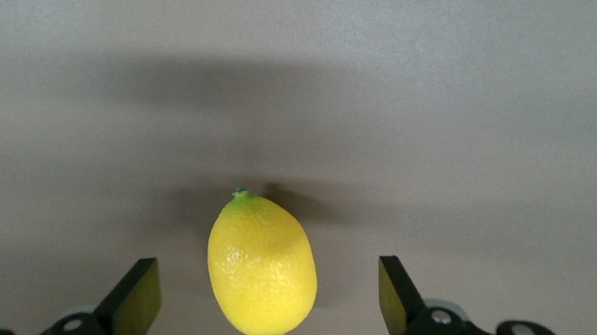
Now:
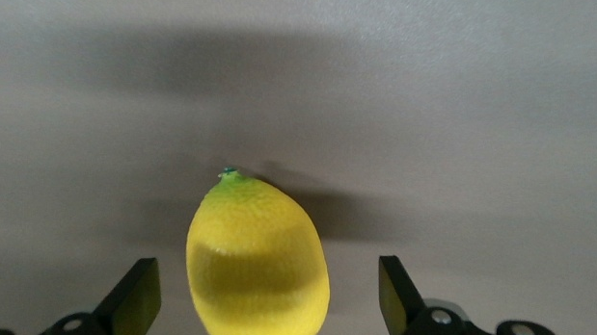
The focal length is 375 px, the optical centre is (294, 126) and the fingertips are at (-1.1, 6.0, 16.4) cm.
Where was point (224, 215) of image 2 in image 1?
[237, 223]
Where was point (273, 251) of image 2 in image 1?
[274, 250]
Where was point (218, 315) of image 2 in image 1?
[231, 298]
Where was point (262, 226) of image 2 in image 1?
[266, 231]
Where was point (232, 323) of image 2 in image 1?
[243, 304]
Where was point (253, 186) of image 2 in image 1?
[258, 202]
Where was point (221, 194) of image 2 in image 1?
[234, 208]
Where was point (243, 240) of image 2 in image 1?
[252, 241]
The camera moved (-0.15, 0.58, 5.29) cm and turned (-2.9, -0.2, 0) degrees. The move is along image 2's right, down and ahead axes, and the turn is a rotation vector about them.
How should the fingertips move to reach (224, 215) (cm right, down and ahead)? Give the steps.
Match in image 1: (237, 223)
Lens distortion: small
With the camera's turn undone = (237, 223) rotated by (2.9, 0.2, 0) degrees = (239, 203)
Shift in x = 239 - 224 = 15 px
Pixels from centre = 239 - 294 = -55 px
Depth = (focal length * move right - pixels from centre * move ahead) / shift = (375 * (-0.15) - (-55) * 5.29) / 15 = (-56.25 - (-290.95)) / 15 = 234.7 / 15 = 15.6 cm
Right of the camera = (x - centre x) * depth / focal length = (224 - 294) * 15.6 / 375 = -2.9 cm
Down from the camera = (y - centre y) * depth / focal length = (215 - 126) * 15.6 / 375 = 3.7 cm
From the fingertips = (right, down, depth) - fingertips = (-2.9, 3.7, 15.6) - (-1.1, 6.0, 16.4) = (-1.8, -2.3, -0.8) cm
Between the fingers? no
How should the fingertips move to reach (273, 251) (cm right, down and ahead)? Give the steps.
Match in image 1: (274, 250)
Lens distortion: small
With the camera's turn undone = (274, 250) rotated by (2.9, 0.2, 0) degrees = (276, 229)
Shift in y = 229 - 251 = -22 px
Pixels from centre = 229 - 126 = 103 px
Depth = (focal length * move down - pixels from centre * move ahead) / shift = (375 * 0.58 - 103 * 5.29) / (-22) = (217.5 - 544.87) / (-22) = -327.37 / (-22) = 14.9 cm
Right of the camera = (x - centre x) * depth / focal length = (273 - 294) * 14.9 / 375 = -0.8 cm
Down from the camera = (y - centre y) * depth / focal length = (251 - 126) * 14.9 / 375 = 5.0 cm
From the fingertips = (right, down, depth) - fingertips = (-0.8, 5.0, 14.9) - (-1.1, 6.0, 16.4) = (0.3, -1.0, -1.5) cm
Between the fingers? maybe
